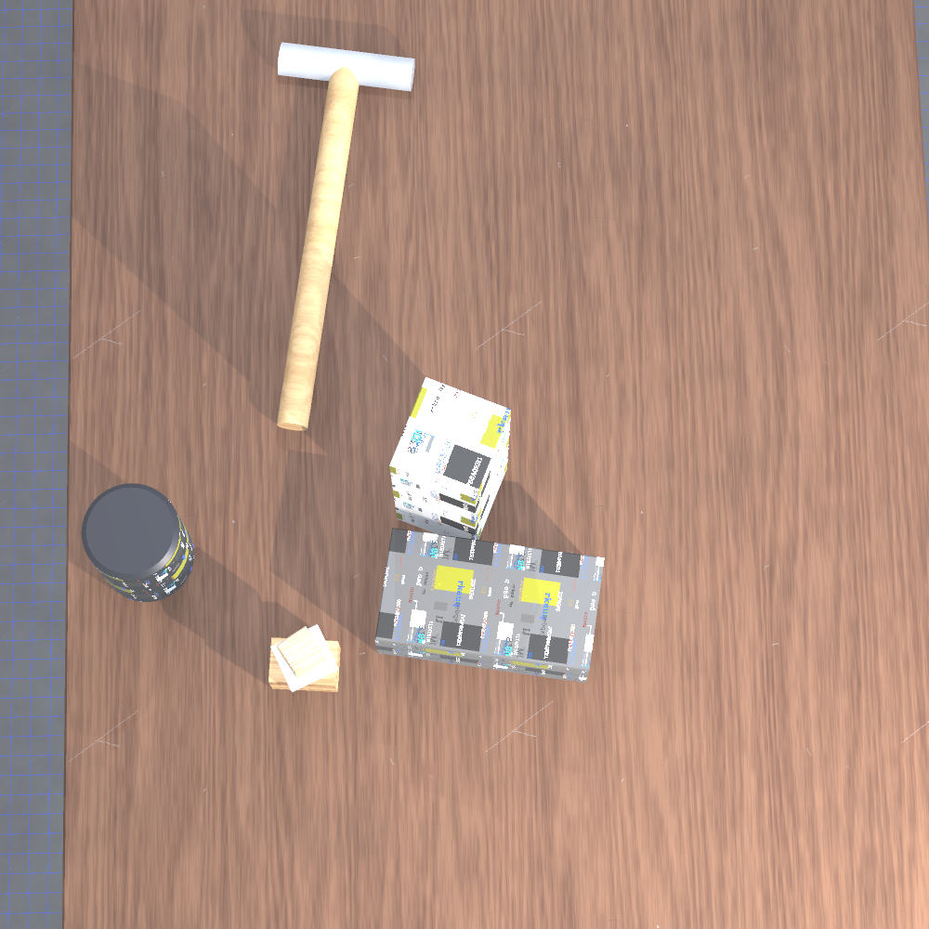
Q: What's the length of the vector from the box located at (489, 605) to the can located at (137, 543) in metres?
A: 0.27 metres
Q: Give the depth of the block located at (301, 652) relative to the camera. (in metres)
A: 1.88 metres
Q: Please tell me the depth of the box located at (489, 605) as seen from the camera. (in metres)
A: 1.92 metres
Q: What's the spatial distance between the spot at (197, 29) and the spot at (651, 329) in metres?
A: 0.45 metres
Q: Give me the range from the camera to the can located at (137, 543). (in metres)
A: 1.89 metres
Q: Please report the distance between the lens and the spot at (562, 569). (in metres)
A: 1.93 metres
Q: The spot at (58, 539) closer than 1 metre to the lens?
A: Nope
